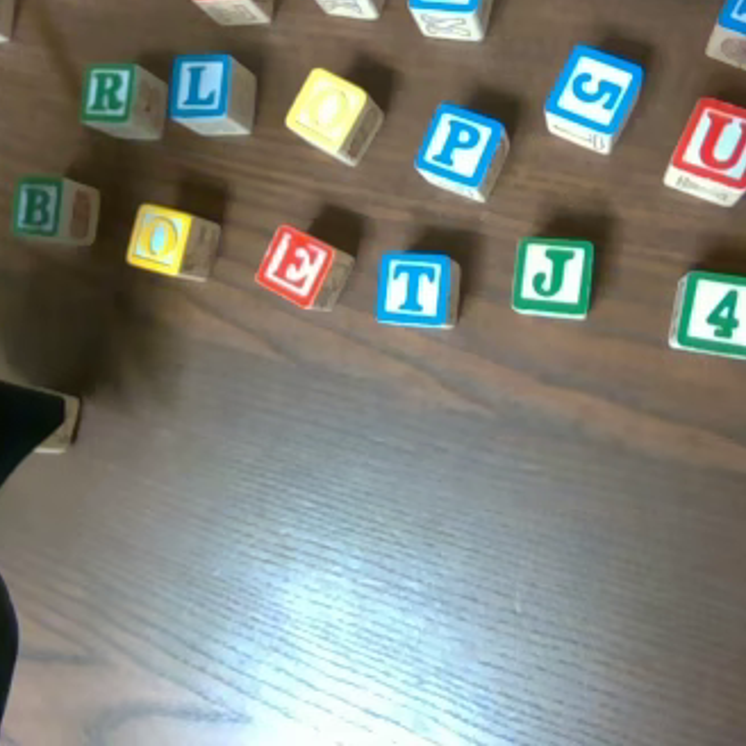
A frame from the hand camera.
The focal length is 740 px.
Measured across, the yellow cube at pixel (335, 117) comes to thirty-eight millimetres.
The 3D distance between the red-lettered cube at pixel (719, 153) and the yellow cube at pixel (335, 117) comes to one hundred fifty-eight millimetres.
